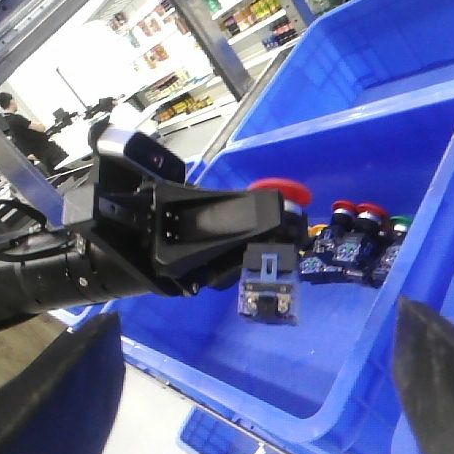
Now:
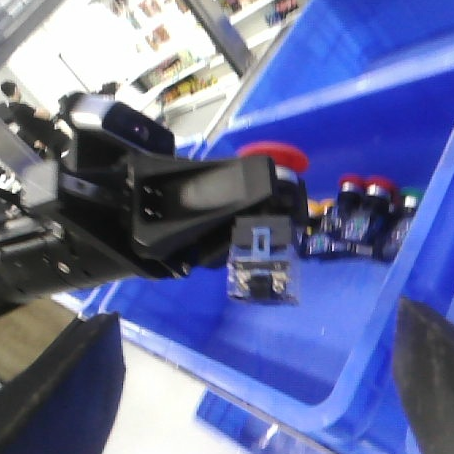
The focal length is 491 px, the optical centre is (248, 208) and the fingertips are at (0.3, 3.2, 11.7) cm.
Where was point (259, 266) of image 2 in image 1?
[266, 288]
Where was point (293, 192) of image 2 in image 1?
[298, 223]
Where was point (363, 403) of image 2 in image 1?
[351, 417]
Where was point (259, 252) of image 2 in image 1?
[267, 275]
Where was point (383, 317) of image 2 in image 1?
[371, 337]
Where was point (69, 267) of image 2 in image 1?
[88, 281]
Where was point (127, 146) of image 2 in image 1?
[143, 172]
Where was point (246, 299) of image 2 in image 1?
[252, 317]
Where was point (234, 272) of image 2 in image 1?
[244, 292]
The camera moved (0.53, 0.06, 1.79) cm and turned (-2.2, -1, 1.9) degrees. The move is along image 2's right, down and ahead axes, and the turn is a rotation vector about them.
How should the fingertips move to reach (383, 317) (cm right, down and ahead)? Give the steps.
In image 1: (371, 337)
Lens distortion: small
With the camera's turn undone = (371, 337) rotated by (2.2, 1, -1.9) degrees = (383, 313)
Parallax in y = 313 - 317 = -4 px, too small to triangulate
Depth by eye ≈ 29.8 cm
Right of the camera = (x - centre x) × depth / focal length = (383 - 248) × 29.8 / 491 = 8.2 cm
Down from the camera = (y - centre y) × depth / focal length = (317 - 208) × 29.8 / 491 = 6.6 cm
Offset = (right, down, depth) - fingertips = (8.2, 6.6, 29.8) - (0.3, 3.2, 11.7) = (7.9, 3.4, 18.1) cm
Is that point where the fingertips would close? no
